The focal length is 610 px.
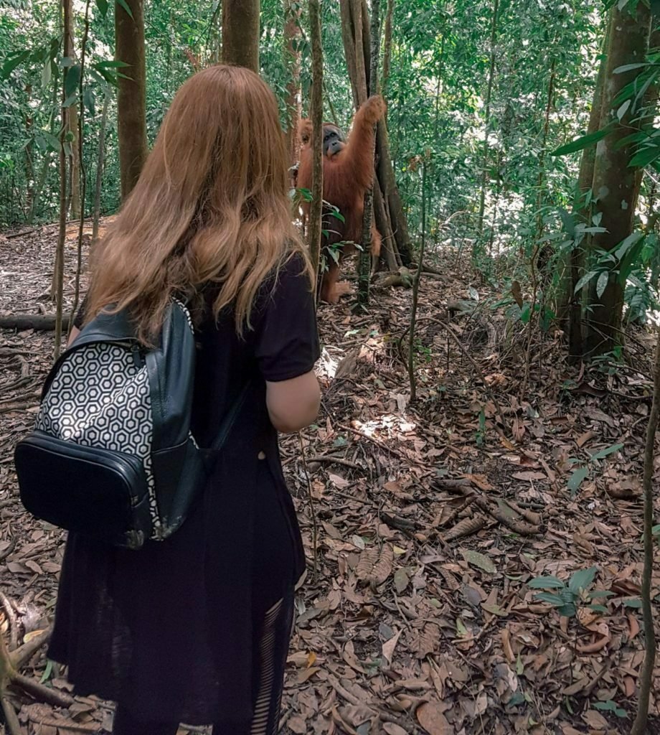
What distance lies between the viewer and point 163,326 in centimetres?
115

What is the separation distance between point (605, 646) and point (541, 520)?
759mm

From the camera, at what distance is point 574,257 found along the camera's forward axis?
3971mm

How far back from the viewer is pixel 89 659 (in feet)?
4.27

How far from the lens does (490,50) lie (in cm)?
714

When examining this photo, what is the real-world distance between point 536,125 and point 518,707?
22.2 ft

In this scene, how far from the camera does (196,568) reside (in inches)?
49.9

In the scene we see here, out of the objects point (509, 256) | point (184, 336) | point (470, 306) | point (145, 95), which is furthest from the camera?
point (509, 256)

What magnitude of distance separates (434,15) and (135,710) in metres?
7.51

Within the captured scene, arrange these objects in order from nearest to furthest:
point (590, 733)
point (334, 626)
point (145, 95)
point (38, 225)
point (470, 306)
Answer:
1. point (590, 733)
2. point (334, 626)
3. point (145, 95)
4. point (470, 306)
5. point (38, 225)

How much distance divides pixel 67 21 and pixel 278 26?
395 cm

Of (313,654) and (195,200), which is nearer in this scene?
(195,200)

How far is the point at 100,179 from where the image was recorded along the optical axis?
4.09 metres

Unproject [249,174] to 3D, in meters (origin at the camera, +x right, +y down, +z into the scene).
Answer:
(-0.17, -0.41, 1.30)

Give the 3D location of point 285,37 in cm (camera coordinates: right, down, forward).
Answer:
(-43, -314, 582)

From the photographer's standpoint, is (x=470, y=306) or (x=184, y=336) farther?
(x=470, y=306)

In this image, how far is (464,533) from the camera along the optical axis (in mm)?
2904

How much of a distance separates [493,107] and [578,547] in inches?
246

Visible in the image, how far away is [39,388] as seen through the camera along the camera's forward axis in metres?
4.05

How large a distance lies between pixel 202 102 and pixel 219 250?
13.1 inches

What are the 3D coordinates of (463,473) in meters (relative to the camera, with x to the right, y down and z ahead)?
(0.73, 0.58, 3.35)

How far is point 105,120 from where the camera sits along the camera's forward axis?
4.61 metres

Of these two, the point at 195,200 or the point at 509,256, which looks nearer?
the point at 195,200
